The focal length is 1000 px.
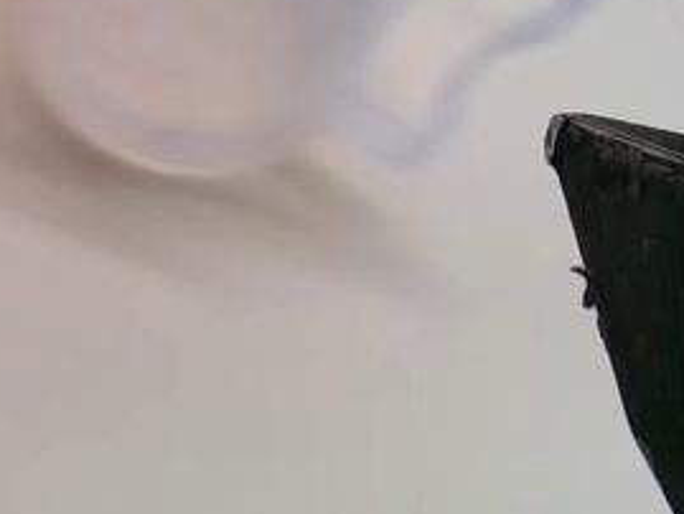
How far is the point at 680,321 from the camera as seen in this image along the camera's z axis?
8.4 cm

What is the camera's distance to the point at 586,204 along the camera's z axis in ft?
0.327

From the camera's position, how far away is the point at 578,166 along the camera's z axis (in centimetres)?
10.1

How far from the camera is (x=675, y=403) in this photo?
86 mm

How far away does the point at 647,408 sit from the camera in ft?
0.300
